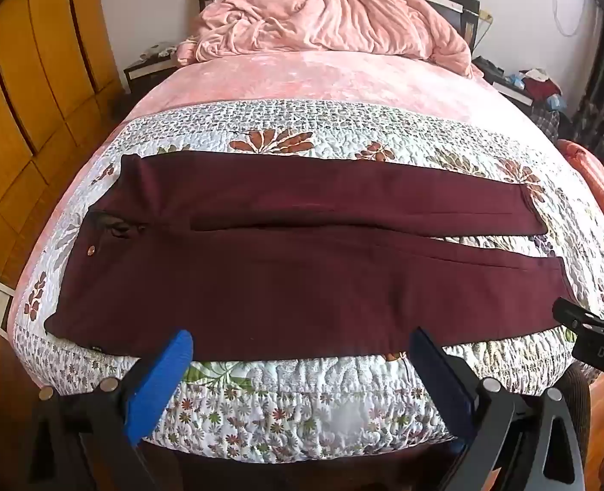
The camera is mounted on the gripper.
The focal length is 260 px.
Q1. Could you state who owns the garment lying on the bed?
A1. The owner of the garment cannot be determined from the photograph.

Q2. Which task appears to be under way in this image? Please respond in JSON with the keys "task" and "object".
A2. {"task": "folding or arranging a garment", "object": "maroon trousers"}

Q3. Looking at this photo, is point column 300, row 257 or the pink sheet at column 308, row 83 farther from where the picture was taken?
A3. pink sheet at column 308, row 83

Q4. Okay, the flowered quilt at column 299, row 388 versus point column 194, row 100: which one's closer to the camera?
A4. flowered quilt at column 299, row 388

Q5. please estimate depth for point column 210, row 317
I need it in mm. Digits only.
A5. 278

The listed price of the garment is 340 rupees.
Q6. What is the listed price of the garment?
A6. The listed price of the garment is 340 rupees.

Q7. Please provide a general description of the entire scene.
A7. The image shows a bedroom in which a garment lies spread out on a bed covered with patterned and pink bedding. Dark robotic gripper parts, one with a blue section, are visible along the lower and right edges. Wooden paneling stands to the left, and items rest on surfaces on both sides of the head of the bed.

